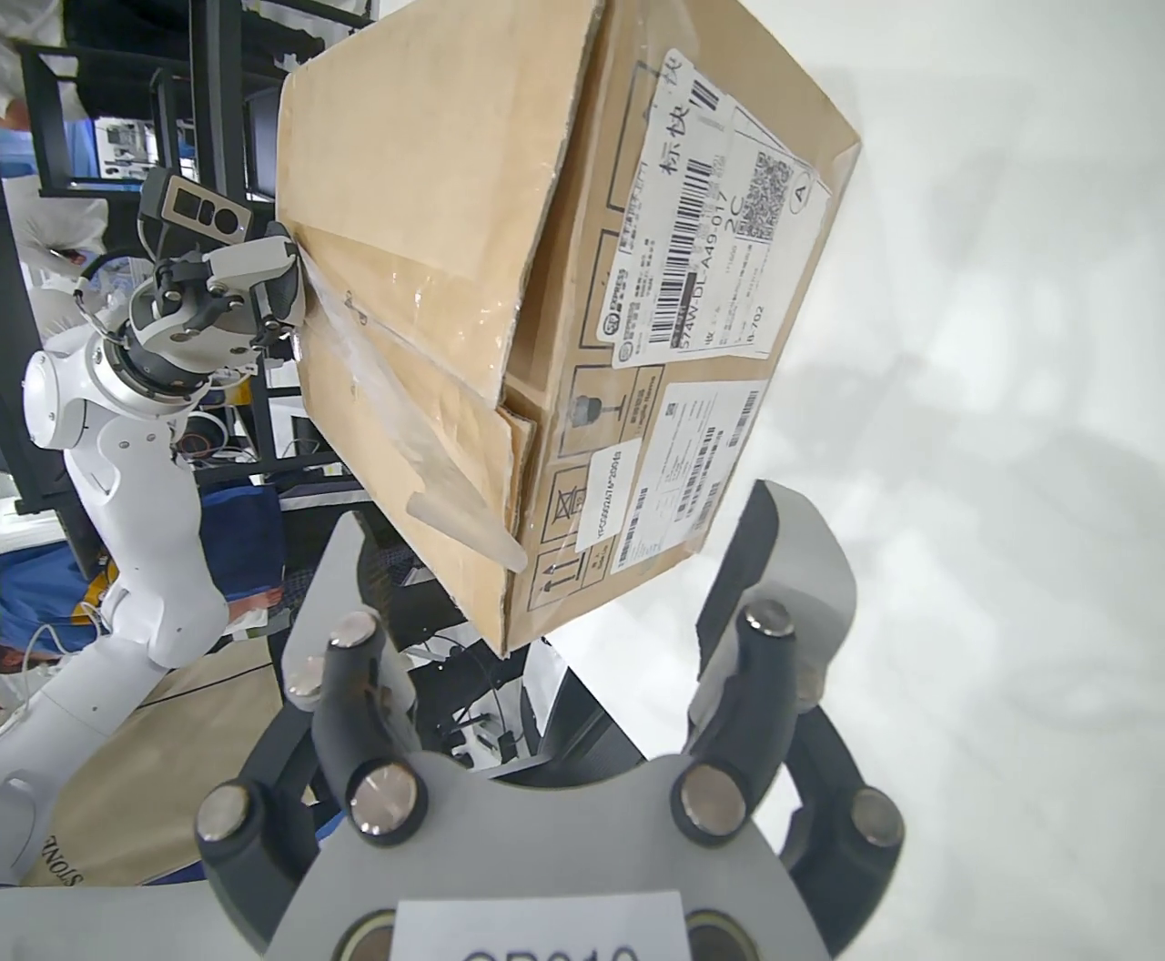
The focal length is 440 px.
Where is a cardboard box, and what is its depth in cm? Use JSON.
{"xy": [572, 215], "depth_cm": 11.3}
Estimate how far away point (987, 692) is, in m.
0.19
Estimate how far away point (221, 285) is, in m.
0.24
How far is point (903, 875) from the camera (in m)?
0.23
